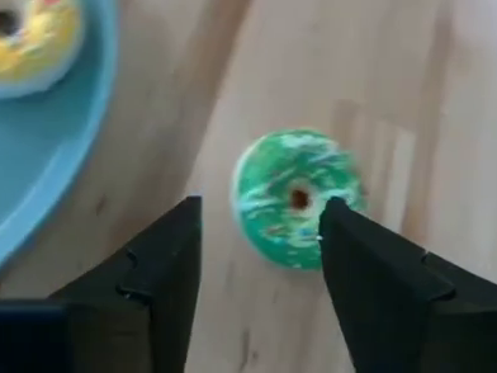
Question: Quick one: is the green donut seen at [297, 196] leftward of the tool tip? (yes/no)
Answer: No

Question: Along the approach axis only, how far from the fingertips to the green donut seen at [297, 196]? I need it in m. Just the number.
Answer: 0.029

